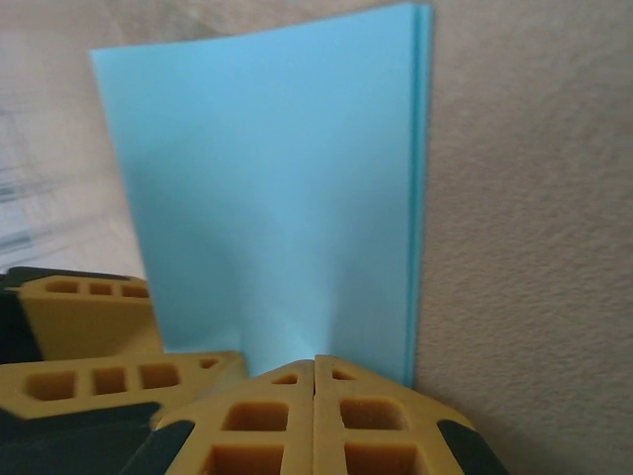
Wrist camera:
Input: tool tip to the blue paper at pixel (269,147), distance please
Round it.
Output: Looks like 5 cm.
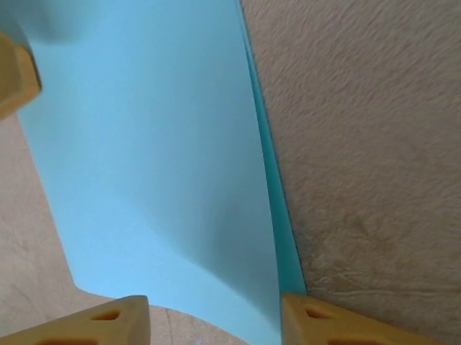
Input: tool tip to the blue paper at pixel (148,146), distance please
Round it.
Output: Looks like 4 cm.
